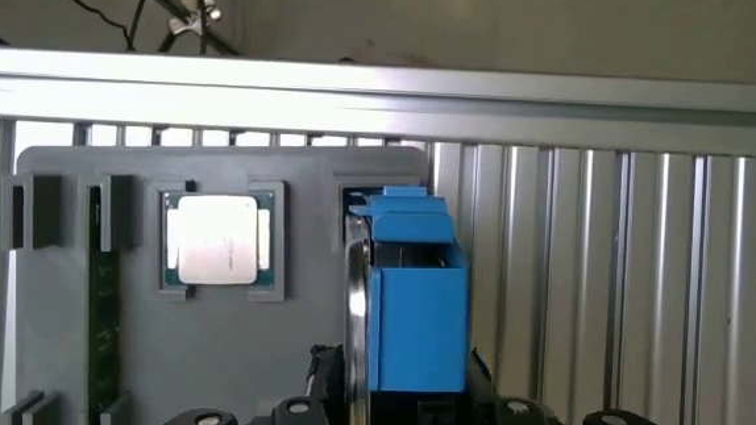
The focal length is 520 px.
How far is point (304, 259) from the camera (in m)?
0.261
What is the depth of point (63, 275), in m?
0.259
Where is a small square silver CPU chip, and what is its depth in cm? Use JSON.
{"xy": [215, 228], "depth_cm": 25.0}
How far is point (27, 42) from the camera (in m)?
1.111
